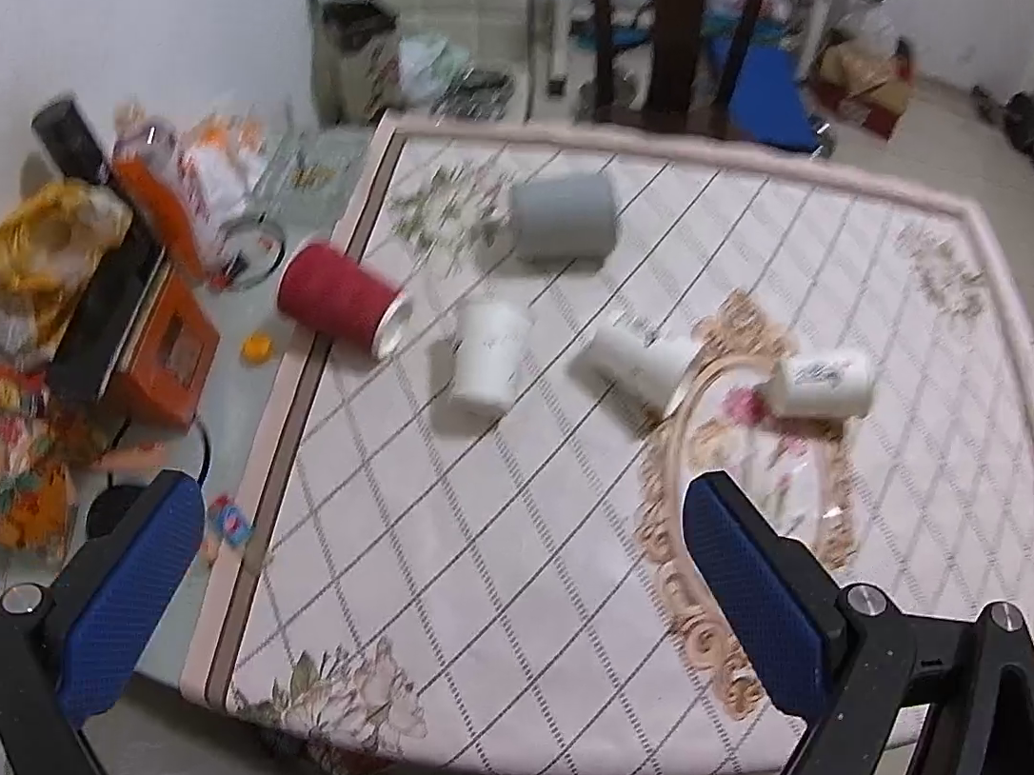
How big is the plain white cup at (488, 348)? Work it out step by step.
Physical size ≈ 9.9 cm
Opposite edges: (477, 411), (498, 299)
Size in pixels = √((498 - 477)² + (411 - 299)²) = 114 px
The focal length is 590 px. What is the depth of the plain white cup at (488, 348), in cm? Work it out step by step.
Distance = focal length · physical size / size in pixels = 590 · 9.9 / 114 = 51.2 cm
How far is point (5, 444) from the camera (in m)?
0.411
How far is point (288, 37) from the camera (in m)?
1.012
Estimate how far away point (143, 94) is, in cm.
65.8
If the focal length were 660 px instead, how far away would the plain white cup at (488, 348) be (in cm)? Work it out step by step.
Distance = focal length · physical size / size in pixels = 660 · 9.9 / 114 = 57.3 cm
